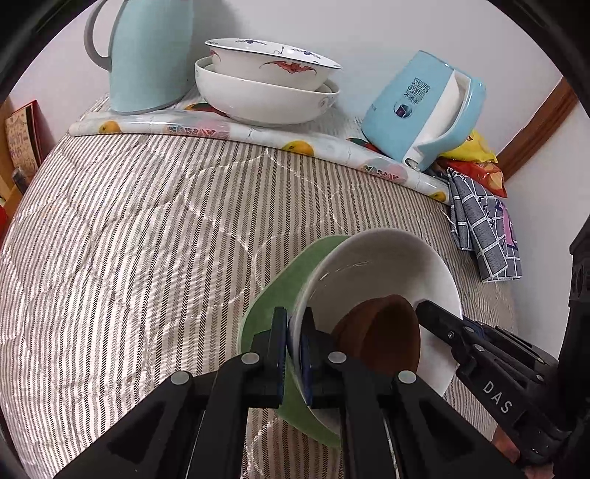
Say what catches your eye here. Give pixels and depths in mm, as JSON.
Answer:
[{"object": "white bowl", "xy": [372, 265], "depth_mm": 138}, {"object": "green plate", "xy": [280, 287], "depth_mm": 138}, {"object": "brown bowl", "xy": [384, 335], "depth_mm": 118}]

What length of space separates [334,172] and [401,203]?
0.11m

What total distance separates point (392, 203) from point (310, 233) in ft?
0.46

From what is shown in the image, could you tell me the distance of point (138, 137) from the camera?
20.0 centimetres

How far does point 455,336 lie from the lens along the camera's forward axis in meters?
0.11

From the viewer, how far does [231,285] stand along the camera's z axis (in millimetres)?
169

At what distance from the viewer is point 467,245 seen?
0.28 meters

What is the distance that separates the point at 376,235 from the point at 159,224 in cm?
16.8

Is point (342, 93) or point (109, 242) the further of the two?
point (342, 93)

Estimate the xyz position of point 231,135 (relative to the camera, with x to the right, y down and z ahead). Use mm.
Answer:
(-67, -135, 221)

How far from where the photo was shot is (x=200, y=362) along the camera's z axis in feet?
0.45

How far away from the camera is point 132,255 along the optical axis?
0.15 metres

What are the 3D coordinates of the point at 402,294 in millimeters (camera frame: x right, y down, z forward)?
(79, 27, 147)

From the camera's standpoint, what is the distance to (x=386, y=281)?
14.4 centimetres

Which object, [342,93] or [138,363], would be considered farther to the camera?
[342,93]

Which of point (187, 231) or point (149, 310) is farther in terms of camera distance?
point (187, 231)

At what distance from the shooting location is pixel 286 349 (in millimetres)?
95

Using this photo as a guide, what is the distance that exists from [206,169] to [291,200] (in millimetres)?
93
